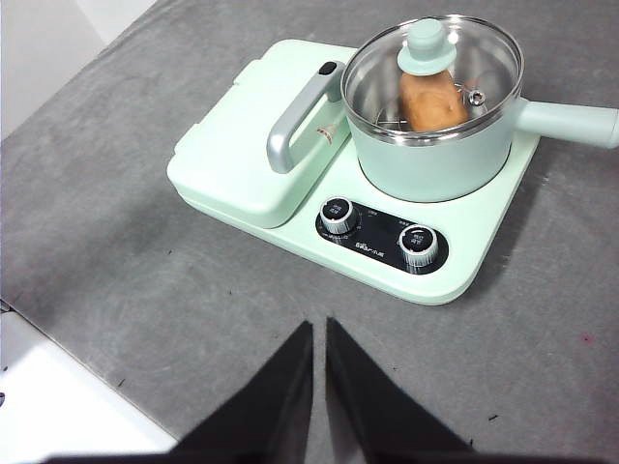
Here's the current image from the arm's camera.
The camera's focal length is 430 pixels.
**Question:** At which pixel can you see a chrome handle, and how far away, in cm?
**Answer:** <295, 120>, 42.7 centimeters

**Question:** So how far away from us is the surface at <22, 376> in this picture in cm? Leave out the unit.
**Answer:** 49.4

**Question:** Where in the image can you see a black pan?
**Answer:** not found

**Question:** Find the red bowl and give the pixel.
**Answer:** not in this picture

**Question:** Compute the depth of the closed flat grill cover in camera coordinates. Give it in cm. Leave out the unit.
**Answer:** 47.4

